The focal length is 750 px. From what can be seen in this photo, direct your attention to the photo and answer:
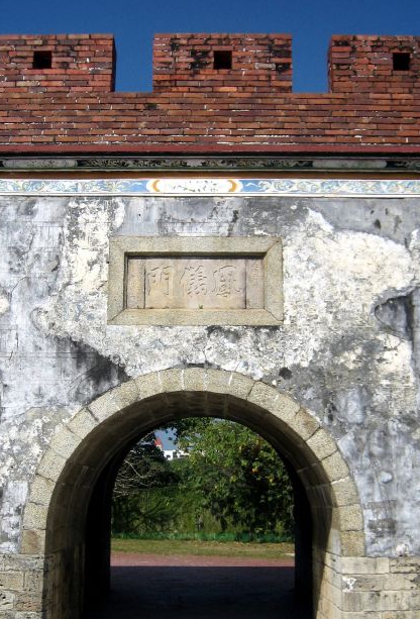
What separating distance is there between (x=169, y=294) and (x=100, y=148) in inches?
54.3

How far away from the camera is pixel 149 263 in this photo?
645cm

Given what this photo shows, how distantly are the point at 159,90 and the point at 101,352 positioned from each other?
8.11ft

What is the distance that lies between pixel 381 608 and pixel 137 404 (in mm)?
2495

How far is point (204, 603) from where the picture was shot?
9278 millimetres

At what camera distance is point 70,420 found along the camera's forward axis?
6102 mm

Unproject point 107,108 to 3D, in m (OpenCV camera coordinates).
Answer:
(-0.92, -1.80, 6.80)

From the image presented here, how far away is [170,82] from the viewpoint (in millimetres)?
6892

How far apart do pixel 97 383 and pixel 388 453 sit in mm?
2435

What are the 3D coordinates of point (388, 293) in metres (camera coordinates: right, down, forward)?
(1.49, -0.13, 6.35)

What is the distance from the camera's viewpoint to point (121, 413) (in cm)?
620

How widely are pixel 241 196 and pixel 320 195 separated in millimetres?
674

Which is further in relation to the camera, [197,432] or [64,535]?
[197,432]

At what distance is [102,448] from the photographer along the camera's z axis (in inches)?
280

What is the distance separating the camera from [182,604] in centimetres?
922

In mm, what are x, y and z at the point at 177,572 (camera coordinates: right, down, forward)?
(-540, 4330, 12259)

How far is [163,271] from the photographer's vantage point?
644 cm

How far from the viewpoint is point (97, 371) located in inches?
244

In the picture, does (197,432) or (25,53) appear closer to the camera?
(25,53)

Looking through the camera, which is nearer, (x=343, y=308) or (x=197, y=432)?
(x=343, y=308)

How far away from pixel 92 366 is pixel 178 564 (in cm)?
807
